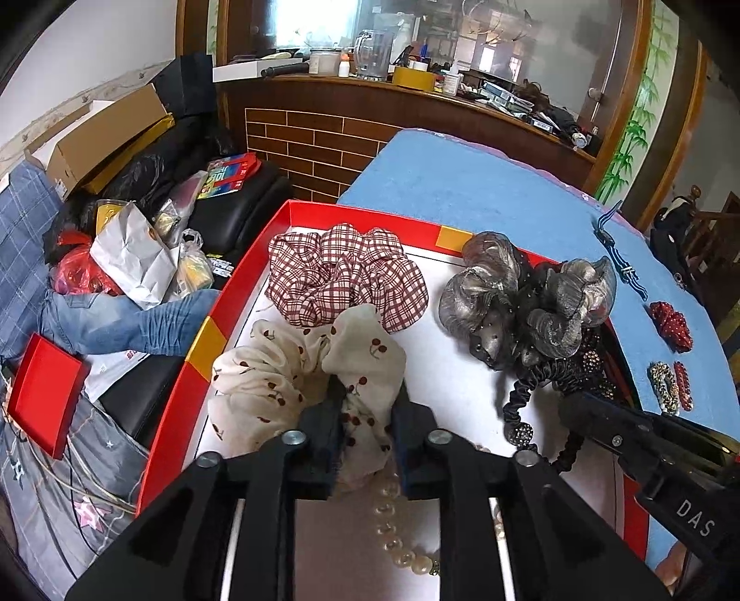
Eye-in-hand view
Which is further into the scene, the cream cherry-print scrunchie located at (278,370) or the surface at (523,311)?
As for the cream cherry-print scrunchie located at (278,370) and the surface at (523,311), the farther away is the surface at (523,311).
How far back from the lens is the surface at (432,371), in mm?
Relative to the camera, the surface at (432,371) sits at a depth of 149 mm.
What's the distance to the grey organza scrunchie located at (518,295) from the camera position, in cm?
In camera coordinates, the grey organza scrunchie located at (518,295) has a depth of 13.6 cm.
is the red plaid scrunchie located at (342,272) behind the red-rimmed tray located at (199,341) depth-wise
yes
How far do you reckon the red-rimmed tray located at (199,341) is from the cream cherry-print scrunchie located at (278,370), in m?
The red-rimmed tray located at (199,341) and the cream cherry-print scrunchie located at (278,370) are 0.042 m apart.
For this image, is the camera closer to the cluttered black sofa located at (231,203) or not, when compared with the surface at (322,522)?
no
